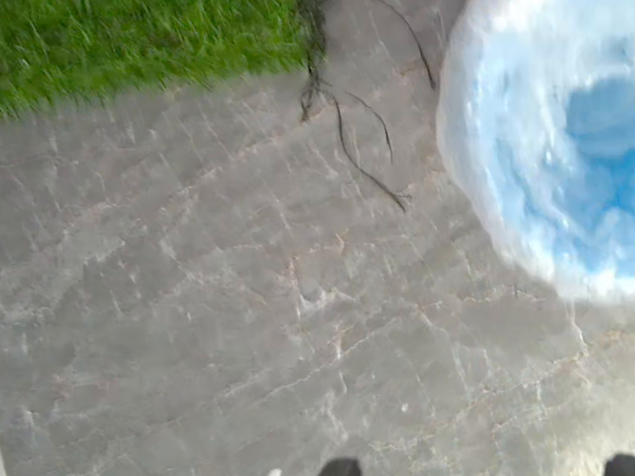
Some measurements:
**depth from camera for the point at 262,168**
337 mm

**From the camera, how far is the point at 58,76?**
333 mm

**How far from the camera would you say the point at 331,70 is?**
316 mm

**What margin of depth does the point at 155,470 have over the point at 619,167?**
231 mm

**Is the point at 49,205 nearer the camera than the point at 613,121 is? (yes/no)**
no

**what is distance between the point at 331,70 and the point at 155,470**
246 mm

